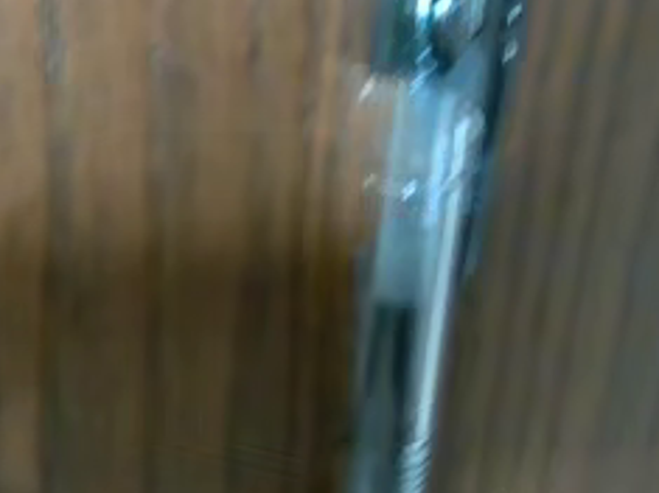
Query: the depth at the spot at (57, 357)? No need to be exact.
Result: Looking through the camera, the spot at (57, 357) is about 4 inches away.
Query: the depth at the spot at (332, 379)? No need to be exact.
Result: Looking through the camera, the spot at (332, 379) is about 4 inches away.
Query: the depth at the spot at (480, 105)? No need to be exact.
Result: Looking through the camera, the spot at (480, 105) is about 4 inches away.
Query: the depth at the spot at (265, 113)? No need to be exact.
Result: Looking through the camera, the spot at (265, 113) is about 4 inches away.
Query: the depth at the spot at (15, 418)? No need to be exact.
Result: Looking through the camera, the spot at (15, 418) is about 4 inches away.
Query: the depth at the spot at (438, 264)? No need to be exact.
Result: Looking through the camera, the spot at (438, 264) is about 4 inches away.
